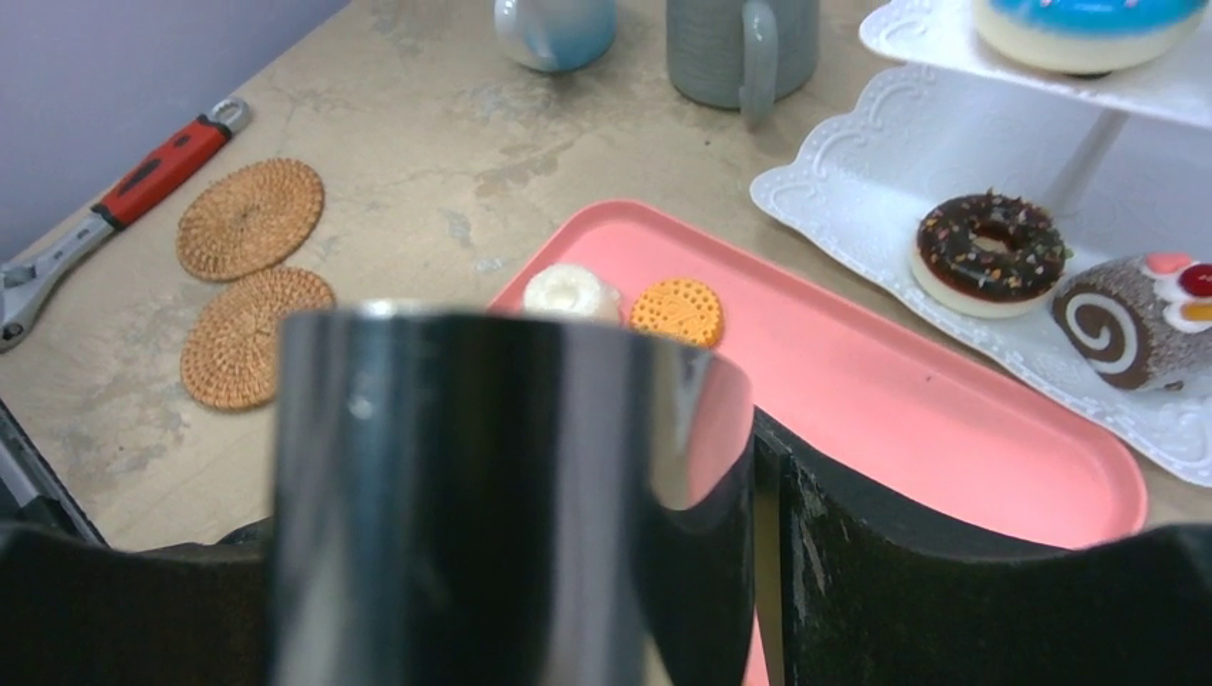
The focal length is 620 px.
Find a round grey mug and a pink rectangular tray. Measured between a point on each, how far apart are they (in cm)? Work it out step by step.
Round grey mug: at (751, 49), depth ≈ 33.2 cm
Pink rectangular tray: at (911, 413), depth ≈ 29.0 cm
Gap in the image plane ≈ 20.3 cm
Depth gap = 33.2 − 29.0 = 4.2 cm
Distance = √(gap in the image plane² + depth gap²) = √(20.3² + 4.2²) = 20.7 cm
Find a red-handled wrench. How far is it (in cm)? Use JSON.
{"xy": [179, 157], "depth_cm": 45.9}
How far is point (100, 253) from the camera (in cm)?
44.0
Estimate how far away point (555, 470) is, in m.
0.070
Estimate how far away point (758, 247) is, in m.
0.353
